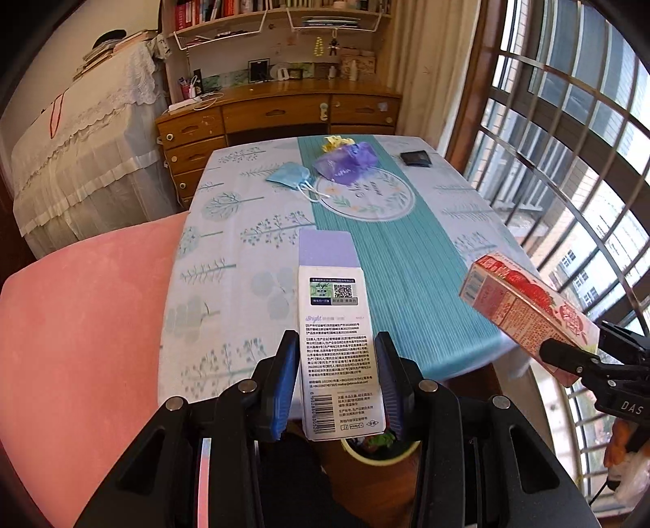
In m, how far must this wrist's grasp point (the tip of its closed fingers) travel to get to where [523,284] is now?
0.162

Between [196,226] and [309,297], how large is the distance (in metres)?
0.389

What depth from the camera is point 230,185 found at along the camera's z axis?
0.487m

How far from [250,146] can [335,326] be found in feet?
2.228

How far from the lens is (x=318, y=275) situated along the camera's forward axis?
0.130 meters

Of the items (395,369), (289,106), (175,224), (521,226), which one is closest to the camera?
(395,369)

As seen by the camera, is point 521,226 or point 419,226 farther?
point 521,226

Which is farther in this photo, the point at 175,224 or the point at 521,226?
the point at 521,226

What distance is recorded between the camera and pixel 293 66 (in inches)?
42.13

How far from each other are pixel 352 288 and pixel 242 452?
96mm

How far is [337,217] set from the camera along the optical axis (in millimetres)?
429

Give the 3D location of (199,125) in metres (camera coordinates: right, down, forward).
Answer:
(-0.635, -0.713, 0.875)

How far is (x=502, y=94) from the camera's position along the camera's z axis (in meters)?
0.611

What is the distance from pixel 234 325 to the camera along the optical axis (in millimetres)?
298

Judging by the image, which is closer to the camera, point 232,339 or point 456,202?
point 232,339

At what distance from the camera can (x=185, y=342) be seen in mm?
277

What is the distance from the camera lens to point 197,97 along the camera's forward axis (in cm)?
85.6

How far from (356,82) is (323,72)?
10.31 inches

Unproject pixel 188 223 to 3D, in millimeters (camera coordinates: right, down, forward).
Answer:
(-280, -104, 411)

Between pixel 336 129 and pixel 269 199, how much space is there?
840mm

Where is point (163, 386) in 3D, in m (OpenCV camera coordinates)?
(-0.217, 0.136, 0.237)

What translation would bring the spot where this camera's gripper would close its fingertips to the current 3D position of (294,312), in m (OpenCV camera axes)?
(-0.052, 0.010, 0.185)

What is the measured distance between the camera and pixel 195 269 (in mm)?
348

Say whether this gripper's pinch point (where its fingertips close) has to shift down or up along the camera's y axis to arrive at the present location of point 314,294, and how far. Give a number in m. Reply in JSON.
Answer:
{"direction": "up", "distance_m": 0.027}

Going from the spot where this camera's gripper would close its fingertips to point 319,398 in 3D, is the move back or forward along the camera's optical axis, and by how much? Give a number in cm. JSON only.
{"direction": "back", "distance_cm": 3.0}

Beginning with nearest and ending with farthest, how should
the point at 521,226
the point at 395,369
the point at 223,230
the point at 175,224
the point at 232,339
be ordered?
the point at 395,369 < the point at 232,339 < the point at 223,230 < the point at 175,224 < the point at 521,226

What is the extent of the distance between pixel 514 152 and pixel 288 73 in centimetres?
126.9
